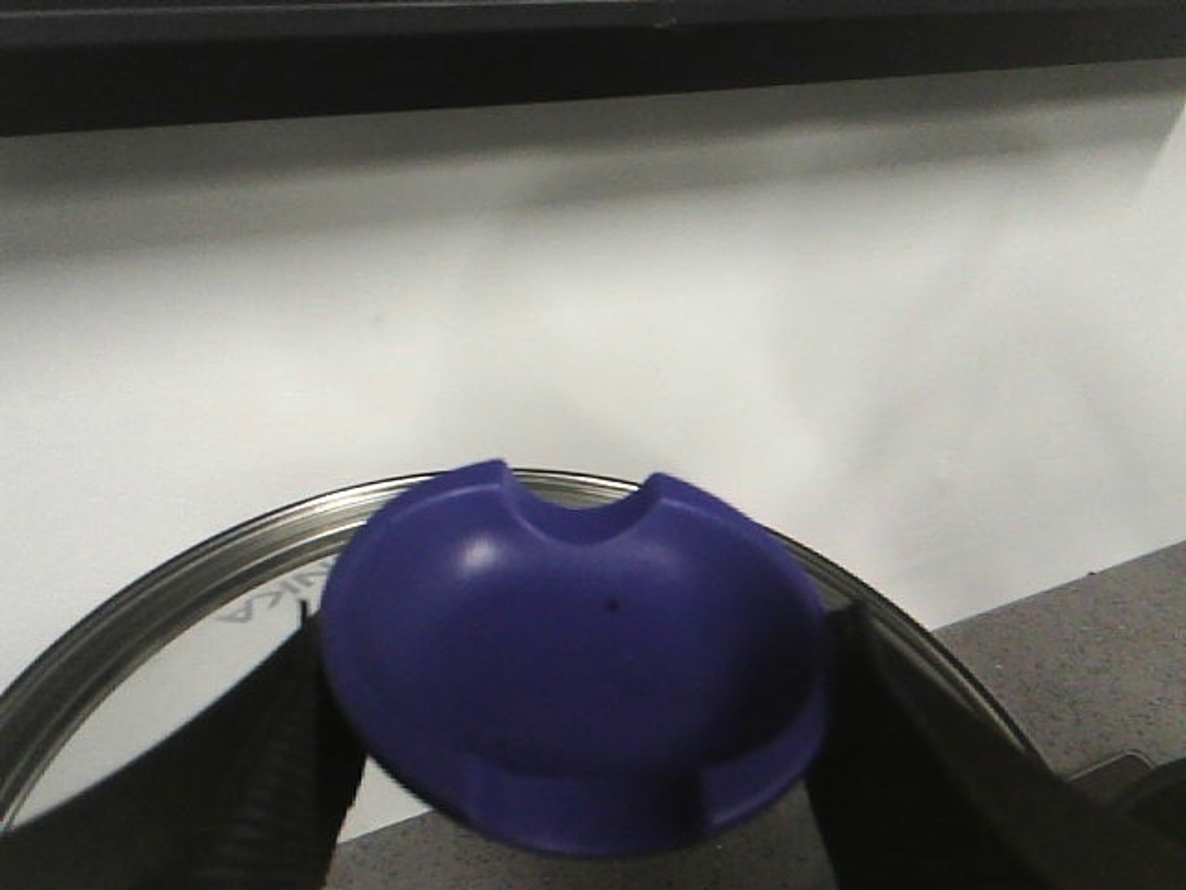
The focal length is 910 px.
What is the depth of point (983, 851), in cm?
6.9
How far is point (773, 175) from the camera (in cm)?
33.0
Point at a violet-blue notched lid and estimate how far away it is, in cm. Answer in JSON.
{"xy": [595, 681], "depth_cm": 11.1}
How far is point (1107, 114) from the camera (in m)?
0.39
